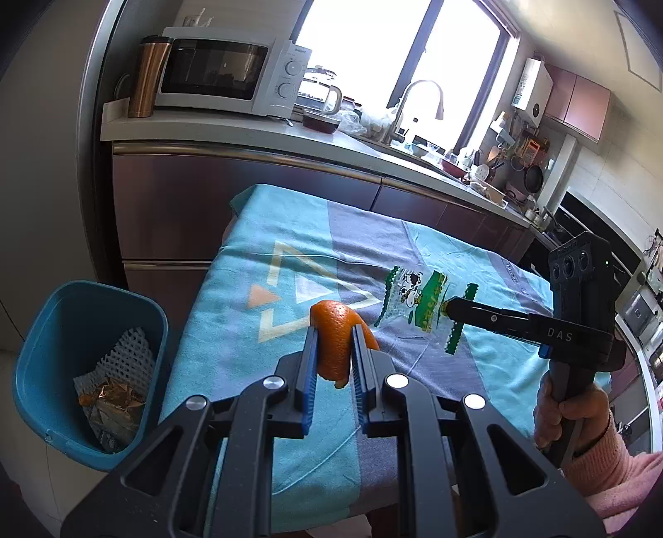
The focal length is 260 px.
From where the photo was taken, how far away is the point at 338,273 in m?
0.300

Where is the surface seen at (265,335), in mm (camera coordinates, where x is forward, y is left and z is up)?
(198, 55, -54)

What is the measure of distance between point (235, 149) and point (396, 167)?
17.42 inches

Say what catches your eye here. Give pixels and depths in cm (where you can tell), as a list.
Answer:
- wrapper (414,298): 17.6 cm
- blue bin (62,331)

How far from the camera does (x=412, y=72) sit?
107.5 centimetres

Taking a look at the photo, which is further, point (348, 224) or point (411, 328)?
point (348, 224)

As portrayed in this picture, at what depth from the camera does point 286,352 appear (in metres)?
0.193

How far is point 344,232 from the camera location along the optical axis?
39.1cm

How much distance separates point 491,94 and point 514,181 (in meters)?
0.754

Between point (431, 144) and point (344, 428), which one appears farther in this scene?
point (431, 144)

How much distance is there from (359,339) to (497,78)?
216.8 centimetres

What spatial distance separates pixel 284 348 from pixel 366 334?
0.101 meters

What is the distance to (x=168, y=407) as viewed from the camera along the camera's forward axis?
122mm

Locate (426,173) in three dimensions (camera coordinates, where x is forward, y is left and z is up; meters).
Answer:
(0.759, -0.303, 0.312)

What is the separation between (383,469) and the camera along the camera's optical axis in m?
0.137

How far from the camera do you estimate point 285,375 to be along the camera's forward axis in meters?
0.086

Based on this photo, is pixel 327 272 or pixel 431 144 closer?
pixel 327 272

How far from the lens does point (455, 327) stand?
0.185 meters
